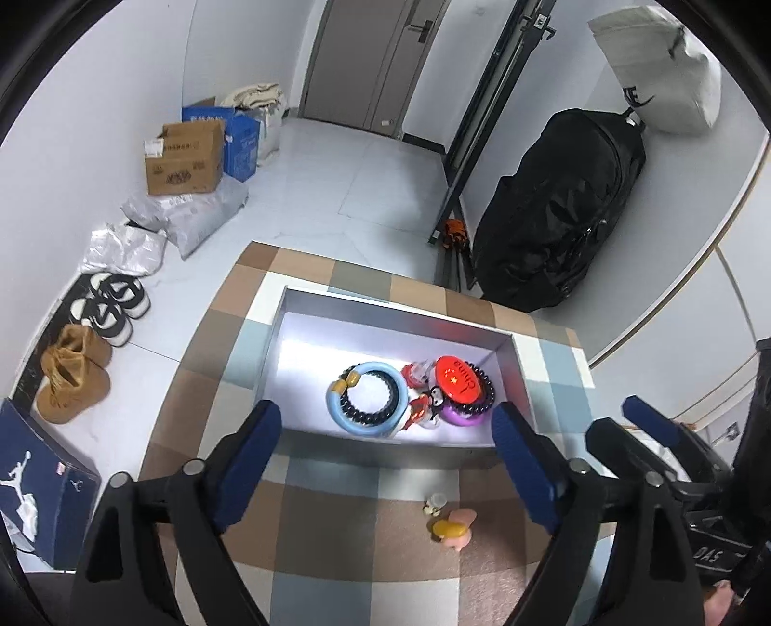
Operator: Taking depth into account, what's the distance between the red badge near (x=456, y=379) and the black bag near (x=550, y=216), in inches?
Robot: roughly 14.2 inches
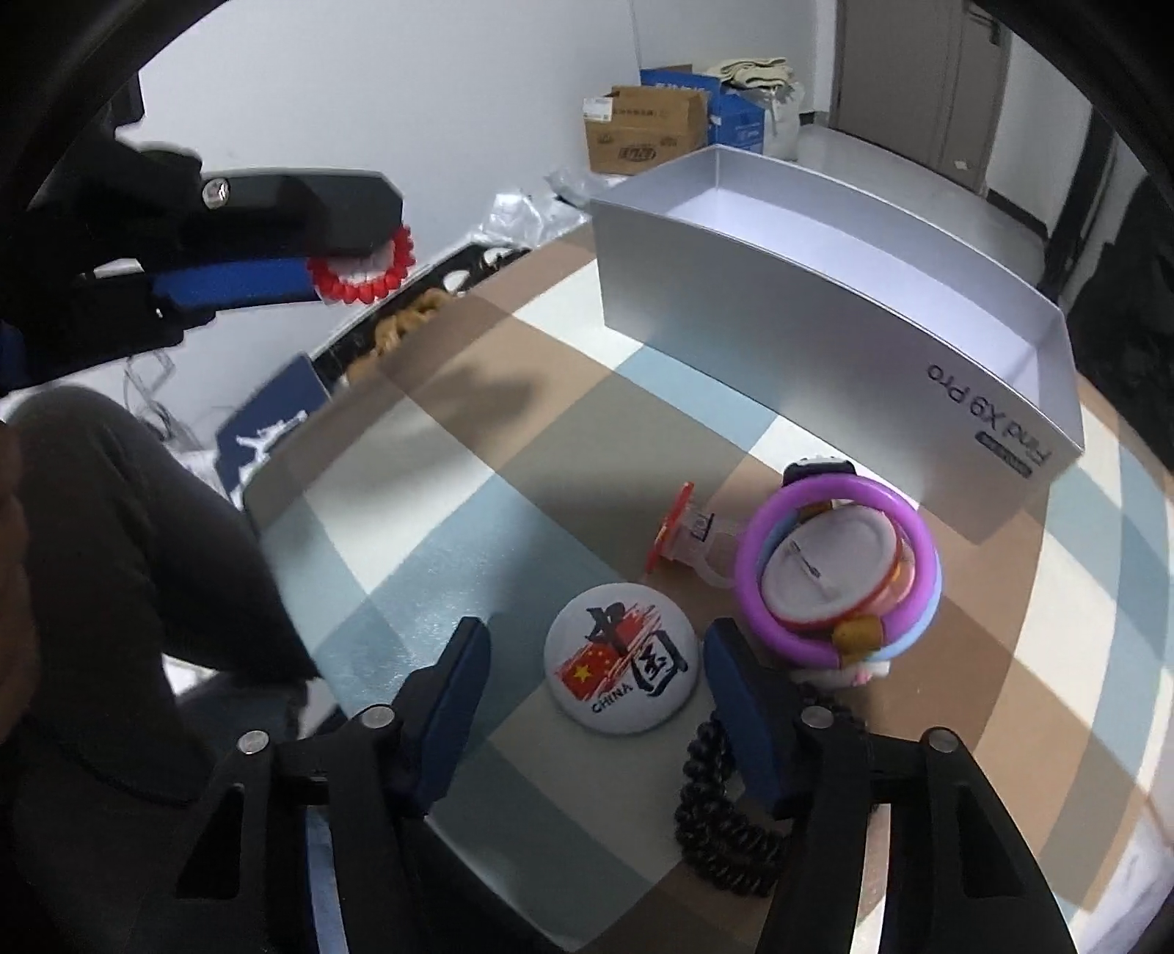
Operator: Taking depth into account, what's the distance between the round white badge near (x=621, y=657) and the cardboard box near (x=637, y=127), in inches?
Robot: roughly 43.3 inches
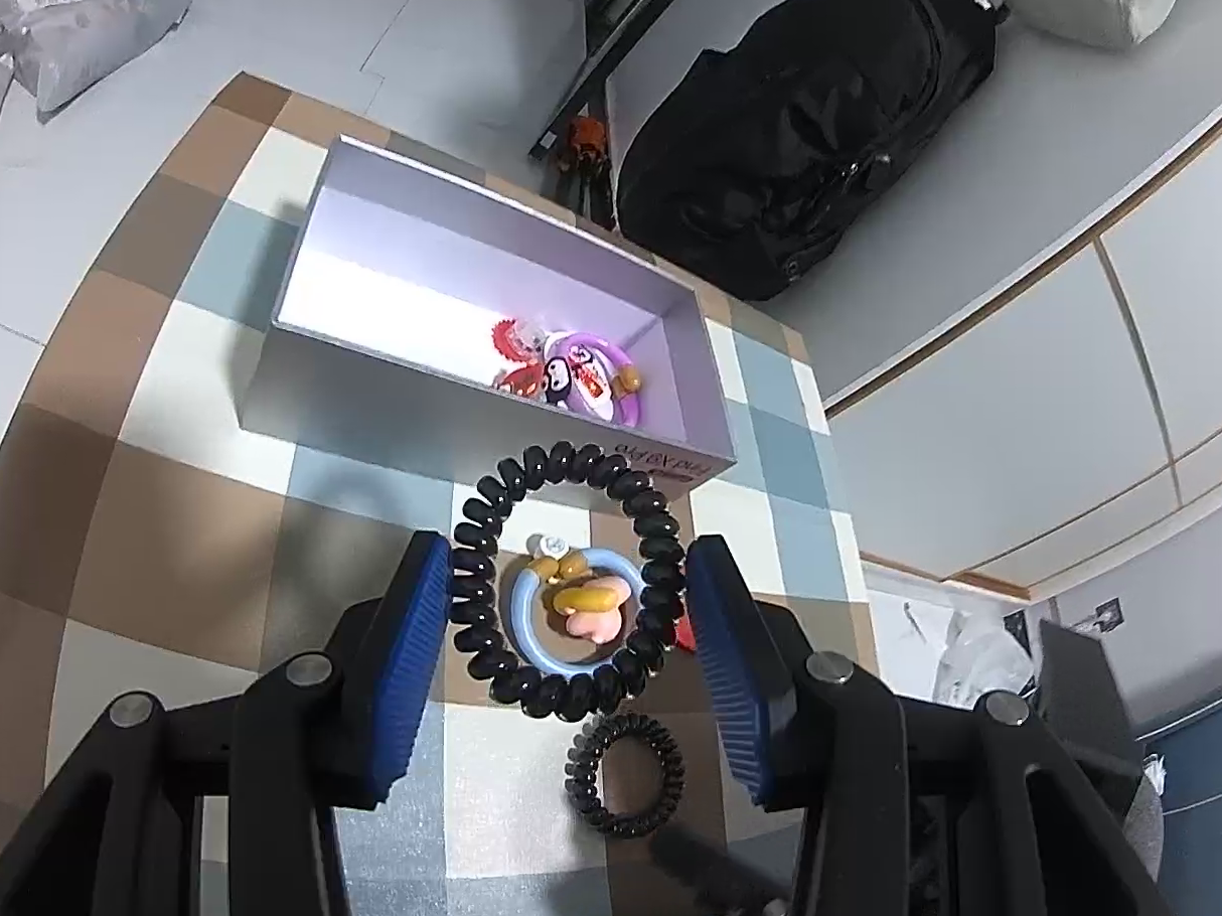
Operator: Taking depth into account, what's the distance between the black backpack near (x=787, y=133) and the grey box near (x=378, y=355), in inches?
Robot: roughly 18.4 inches
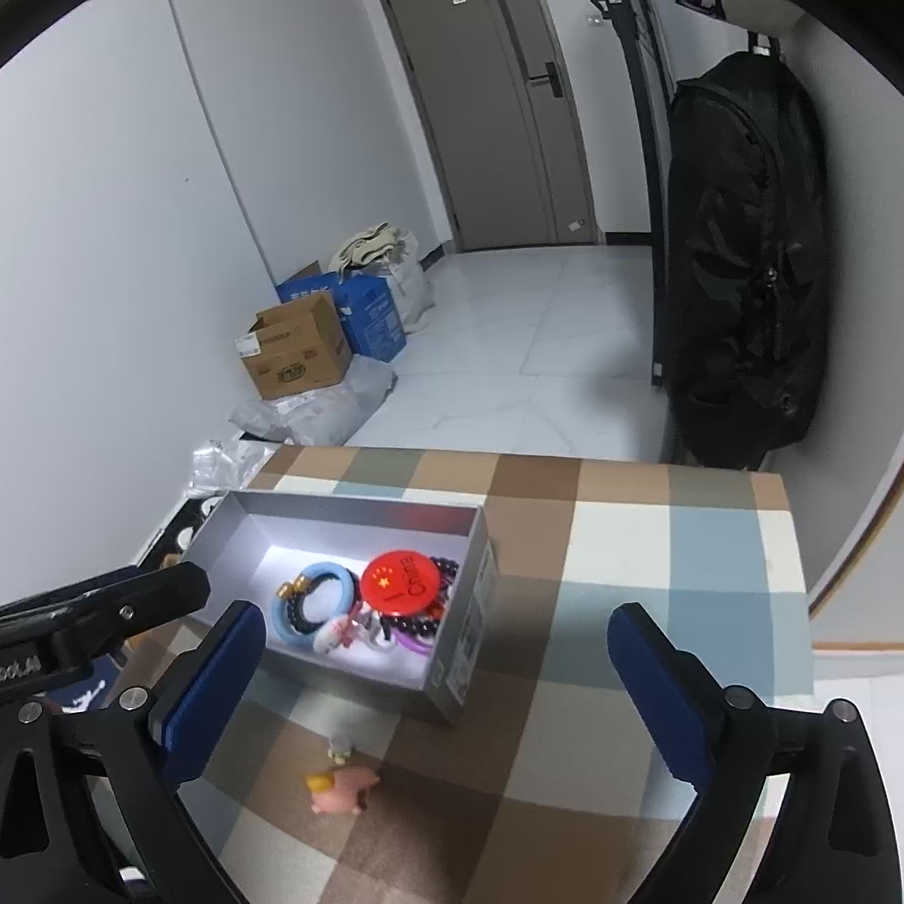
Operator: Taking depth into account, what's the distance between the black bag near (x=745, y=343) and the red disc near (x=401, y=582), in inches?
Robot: roughly 14.1 inches
